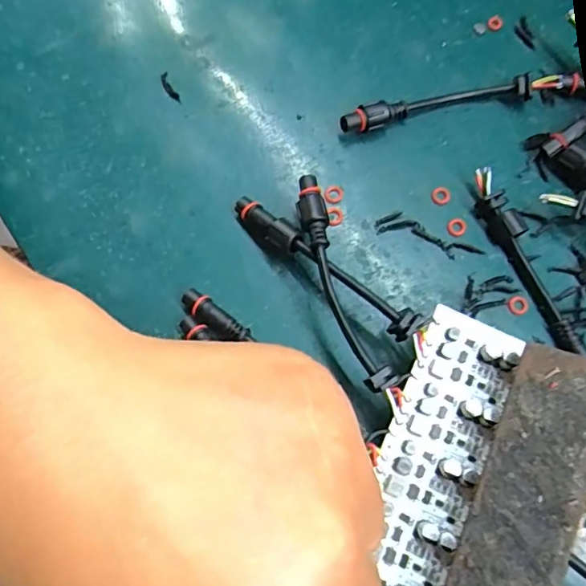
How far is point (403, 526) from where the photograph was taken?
0.195 meters

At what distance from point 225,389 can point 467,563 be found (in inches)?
4.36

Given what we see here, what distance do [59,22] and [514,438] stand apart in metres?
0.280

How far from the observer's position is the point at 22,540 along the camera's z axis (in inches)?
4.16

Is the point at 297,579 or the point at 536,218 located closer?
the point at 297,579

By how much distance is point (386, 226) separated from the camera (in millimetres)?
247

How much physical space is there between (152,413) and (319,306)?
0.426 ft

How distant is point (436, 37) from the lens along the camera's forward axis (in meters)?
0.273

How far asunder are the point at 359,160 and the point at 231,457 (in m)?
0.181

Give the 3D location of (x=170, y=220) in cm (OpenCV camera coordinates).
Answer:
(-5.6, -3.3, 24.4)

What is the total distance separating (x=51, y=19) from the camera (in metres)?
0.267

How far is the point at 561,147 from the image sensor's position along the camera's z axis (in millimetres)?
250

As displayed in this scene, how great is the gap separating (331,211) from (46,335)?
153 mm

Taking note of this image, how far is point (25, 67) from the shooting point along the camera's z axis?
0.857ft

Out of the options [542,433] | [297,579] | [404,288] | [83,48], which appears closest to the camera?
[297,579]

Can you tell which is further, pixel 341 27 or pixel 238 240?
pixel 341 27

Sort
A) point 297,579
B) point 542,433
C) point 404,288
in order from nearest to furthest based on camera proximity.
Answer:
point 297,579
point 542,433
point 404,288

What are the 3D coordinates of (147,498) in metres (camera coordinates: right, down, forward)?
(-0.029, 0.041, 0.107)

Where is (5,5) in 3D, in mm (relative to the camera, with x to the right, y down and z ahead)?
(-146, -146, 271)

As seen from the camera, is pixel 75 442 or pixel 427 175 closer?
pixel 75 442

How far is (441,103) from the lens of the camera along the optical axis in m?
0.264

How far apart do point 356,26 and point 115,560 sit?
26.2cm

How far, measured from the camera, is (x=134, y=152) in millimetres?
252
